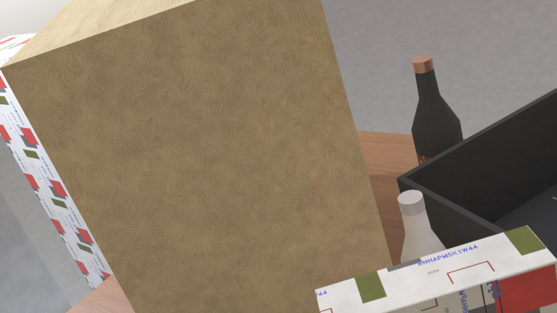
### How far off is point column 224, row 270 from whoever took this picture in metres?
I'd estimate 0.672 m.

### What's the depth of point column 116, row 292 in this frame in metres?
About 1.118 m from the camera.

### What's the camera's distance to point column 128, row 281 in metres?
Estimated at 0.660 m.

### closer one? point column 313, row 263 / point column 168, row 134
Should be point column 168, row 134.

